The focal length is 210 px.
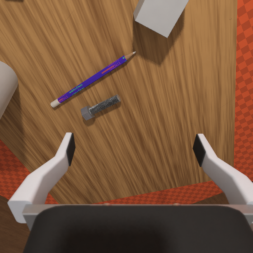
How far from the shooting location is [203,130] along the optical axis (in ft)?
1.167

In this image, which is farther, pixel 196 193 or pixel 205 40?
pixel 196 193

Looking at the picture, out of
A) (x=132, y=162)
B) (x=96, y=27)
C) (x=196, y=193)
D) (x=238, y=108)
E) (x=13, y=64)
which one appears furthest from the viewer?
(x=196, y=193)

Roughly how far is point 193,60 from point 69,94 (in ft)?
0.579

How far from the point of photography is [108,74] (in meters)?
0.290

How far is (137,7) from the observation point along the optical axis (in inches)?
9.06

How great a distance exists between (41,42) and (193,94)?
219mm

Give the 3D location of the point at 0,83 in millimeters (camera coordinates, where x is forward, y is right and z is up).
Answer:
(246, -147, 50)

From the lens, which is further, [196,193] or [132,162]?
[196,193]

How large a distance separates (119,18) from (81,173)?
28.8 centimetres

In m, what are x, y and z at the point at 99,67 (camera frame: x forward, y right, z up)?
(0.284, -0.037, 0.079)

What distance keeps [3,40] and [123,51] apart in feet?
0.485

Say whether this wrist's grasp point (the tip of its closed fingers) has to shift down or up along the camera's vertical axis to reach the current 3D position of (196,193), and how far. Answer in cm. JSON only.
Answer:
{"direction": "down", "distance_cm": 13.6}

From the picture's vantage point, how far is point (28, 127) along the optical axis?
0.344m

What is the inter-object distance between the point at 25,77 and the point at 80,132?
11.7cm

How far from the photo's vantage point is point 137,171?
417 millimetres

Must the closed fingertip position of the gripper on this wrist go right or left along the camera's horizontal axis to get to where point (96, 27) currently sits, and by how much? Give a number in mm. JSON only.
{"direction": "left", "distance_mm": 42}

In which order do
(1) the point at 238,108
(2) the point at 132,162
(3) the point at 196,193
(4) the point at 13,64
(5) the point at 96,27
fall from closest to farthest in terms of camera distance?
(5) the point at 96,27, (4) the point at 13,64, (1) the point at 238,108, (2) the point at 132,162, (3) the point at 196,193

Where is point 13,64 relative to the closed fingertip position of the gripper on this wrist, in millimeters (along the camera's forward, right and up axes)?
(114, -155, 93)

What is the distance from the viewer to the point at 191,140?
1.213 ft

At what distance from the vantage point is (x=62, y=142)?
151 mm

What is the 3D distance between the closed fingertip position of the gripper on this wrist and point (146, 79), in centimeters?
15.3

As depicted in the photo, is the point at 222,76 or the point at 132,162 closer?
the point at 222,76

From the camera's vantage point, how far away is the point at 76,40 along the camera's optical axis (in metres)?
0.261

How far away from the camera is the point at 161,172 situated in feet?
1.383

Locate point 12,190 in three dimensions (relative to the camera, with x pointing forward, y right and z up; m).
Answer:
(0.449, -0.242, -0.137)

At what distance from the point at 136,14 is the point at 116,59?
68 millimetres
